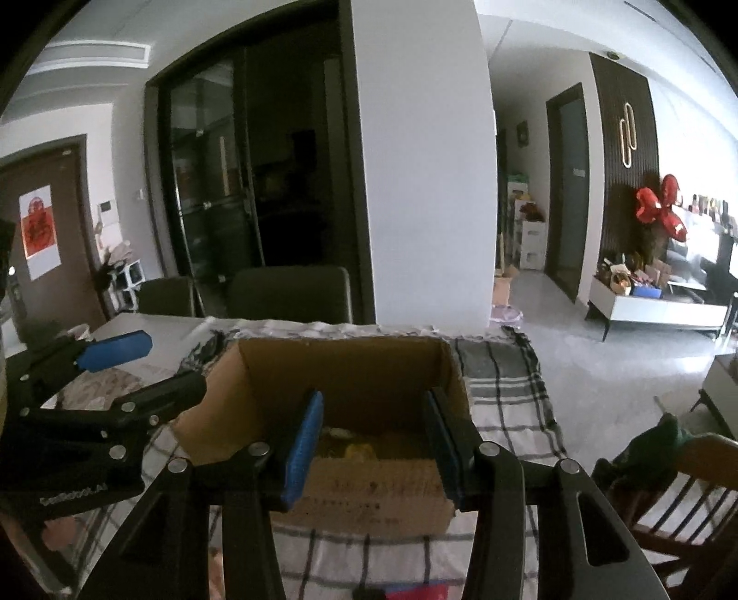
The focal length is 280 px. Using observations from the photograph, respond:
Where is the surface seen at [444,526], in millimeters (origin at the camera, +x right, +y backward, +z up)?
(64, -198, -186)

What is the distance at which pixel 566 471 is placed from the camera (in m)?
0.060

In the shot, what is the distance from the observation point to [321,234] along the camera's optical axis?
1517 mm

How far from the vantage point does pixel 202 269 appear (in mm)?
1713

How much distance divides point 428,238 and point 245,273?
2.709ft

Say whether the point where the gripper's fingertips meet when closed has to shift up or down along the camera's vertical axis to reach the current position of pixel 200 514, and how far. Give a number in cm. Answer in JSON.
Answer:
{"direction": "down", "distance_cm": 1.8}

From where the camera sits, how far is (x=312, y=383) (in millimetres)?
308

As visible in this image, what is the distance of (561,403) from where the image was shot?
1215mm

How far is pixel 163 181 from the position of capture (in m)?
1.404

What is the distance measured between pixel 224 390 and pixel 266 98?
1638mm

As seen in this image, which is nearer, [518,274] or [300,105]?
[300,105]

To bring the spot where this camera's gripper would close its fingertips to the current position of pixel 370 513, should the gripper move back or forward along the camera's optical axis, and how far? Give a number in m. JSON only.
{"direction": "forward", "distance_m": 0.058}

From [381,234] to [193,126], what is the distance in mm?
1446

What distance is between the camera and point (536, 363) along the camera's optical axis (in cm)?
43.9

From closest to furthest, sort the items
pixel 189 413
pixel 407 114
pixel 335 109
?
pixel 189 413 → pixel 407 114 → pixel 335 109

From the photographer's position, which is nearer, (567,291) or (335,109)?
(335,109)

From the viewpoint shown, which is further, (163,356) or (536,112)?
(536,112)

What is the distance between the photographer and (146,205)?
141.5 cm

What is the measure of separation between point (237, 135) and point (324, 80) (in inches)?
22.62

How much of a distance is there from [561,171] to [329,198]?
266.4cm

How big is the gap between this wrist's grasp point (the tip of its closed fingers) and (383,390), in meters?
0.179

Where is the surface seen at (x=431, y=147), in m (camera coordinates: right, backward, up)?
(0.249, -1.049, 0.730)

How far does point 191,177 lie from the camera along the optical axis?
1404mm

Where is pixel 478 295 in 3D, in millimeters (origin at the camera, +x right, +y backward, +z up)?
(512, -1327, 109)

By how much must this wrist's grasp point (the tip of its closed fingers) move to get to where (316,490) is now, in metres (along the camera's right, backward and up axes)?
(-0.041, -0.044, -0.086)

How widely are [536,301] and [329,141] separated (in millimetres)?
2135

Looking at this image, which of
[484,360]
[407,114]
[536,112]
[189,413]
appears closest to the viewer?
[189,413]
